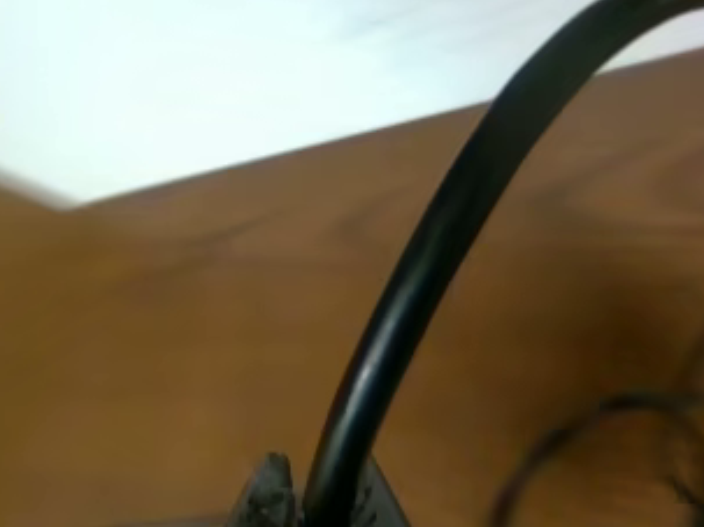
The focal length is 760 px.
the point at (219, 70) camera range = 67.2 cm
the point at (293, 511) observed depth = 8.2 cm
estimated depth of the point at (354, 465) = 8.1 cm
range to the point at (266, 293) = 79.0 cm
